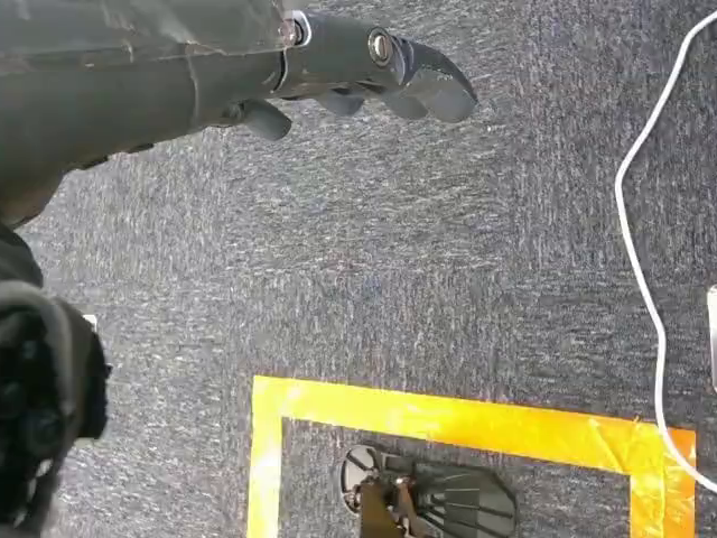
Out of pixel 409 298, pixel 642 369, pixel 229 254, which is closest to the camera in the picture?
pixel 642 369

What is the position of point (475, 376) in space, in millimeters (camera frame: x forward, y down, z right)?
(600, 135, 147)

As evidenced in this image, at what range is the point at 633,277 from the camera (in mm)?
526

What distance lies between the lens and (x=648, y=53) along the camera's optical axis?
53.8 cm

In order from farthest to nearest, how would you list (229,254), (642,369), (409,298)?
(229,254) > (409,298) > (642,369)

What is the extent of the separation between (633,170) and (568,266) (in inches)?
4.99

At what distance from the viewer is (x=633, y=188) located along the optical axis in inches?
20.97

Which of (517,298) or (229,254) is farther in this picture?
(229,254)

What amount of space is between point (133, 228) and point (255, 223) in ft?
1.01

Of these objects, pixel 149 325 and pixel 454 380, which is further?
pixel 149 325

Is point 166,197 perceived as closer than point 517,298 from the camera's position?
No

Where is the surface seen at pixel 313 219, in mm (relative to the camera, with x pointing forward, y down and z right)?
(735, -76, -69)

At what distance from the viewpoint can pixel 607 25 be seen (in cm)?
56.2

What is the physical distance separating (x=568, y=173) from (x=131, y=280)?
78.9 cm

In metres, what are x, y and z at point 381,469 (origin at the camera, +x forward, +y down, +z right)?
(0.630, 0.264, 0.030)

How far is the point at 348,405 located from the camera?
68.5 centimetres

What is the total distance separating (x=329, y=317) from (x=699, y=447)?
46.6cm

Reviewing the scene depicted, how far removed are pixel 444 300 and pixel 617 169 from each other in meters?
0.26

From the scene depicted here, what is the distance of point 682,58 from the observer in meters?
0.52

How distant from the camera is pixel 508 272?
592mm

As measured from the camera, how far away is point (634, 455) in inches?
20.04

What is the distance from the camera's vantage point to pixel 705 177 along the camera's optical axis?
1.649 ft

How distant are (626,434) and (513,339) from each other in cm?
15.5
